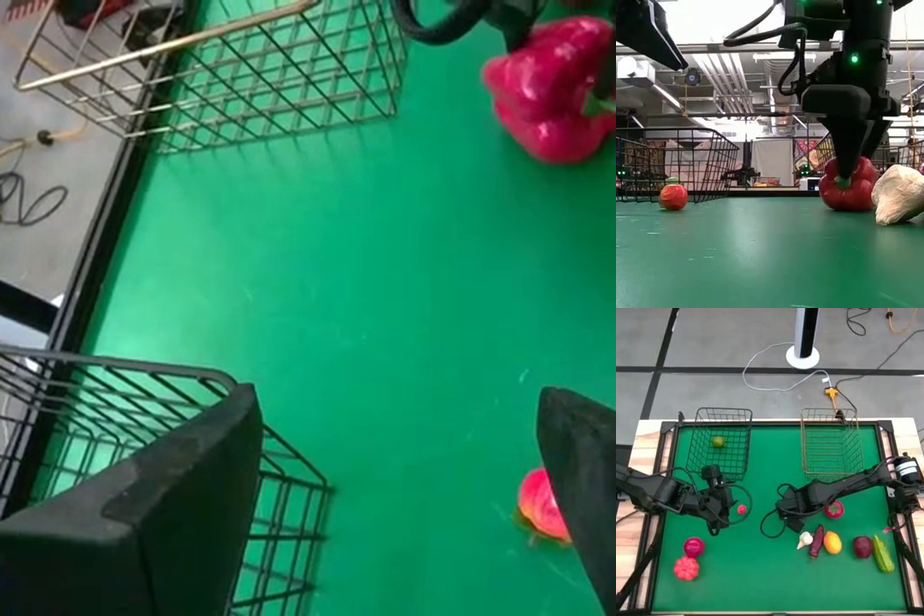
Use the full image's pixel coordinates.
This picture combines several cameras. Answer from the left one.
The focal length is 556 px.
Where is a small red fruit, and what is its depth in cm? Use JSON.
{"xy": [539, 503], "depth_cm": 23.6}
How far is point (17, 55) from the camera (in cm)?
294.1
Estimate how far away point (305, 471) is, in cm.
31.9
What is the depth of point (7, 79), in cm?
288.4
